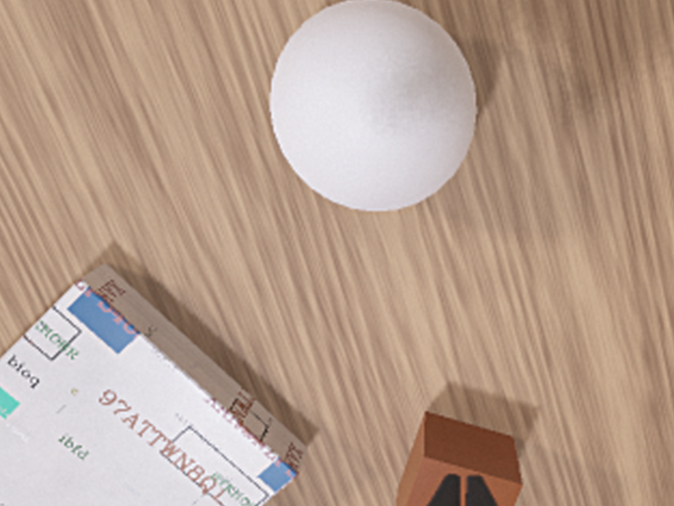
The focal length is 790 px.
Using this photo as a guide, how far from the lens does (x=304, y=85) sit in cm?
24.0

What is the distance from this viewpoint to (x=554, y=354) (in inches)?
12.31

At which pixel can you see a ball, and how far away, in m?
(373, 104), 0.232 m

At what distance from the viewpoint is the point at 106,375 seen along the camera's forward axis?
31.1 centimetres

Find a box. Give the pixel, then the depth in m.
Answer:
(115, 440), 0.318 m

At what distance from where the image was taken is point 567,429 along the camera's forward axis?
0.32 meters

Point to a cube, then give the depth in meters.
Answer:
(455, 455), 0.295 meters

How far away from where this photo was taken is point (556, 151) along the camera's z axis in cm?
29.3

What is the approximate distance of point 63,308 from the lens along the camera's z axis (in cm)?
30.6

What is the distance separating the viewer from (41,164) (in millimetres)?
319

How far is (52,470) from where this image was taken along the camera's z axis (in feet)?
1.06
